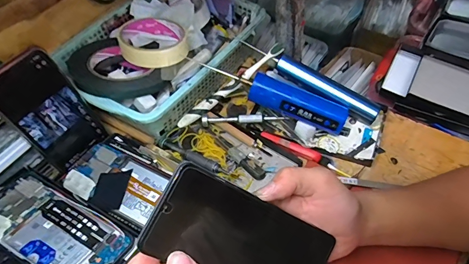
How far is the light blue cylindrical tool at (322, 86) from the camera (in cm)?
49.2
